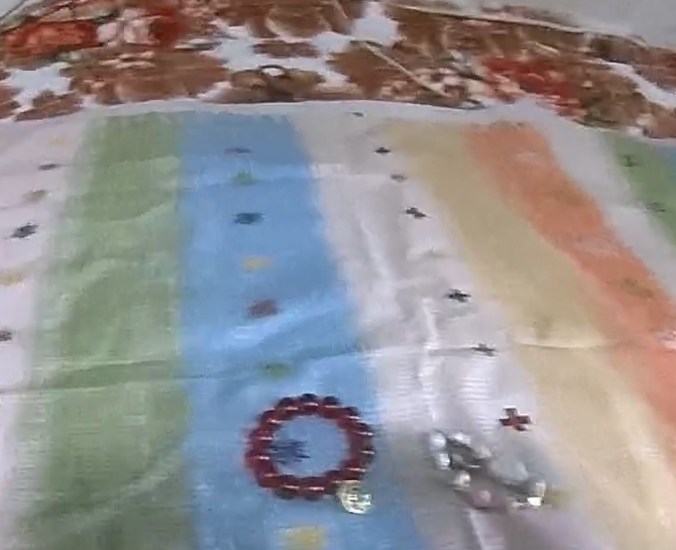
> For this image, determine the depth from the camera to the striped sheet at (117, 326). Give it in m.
0.399 metres
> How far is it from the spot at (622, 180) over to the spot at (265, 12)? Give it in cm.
54.1 centimetres
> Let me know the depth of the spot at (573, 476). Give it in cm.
33.1 centimetres
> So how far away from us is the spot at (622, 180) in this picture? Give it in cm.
68.5 centimetres
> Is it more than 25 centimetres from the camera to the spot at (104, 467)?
Yes
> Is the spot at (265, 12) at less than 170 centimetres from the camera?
Yes
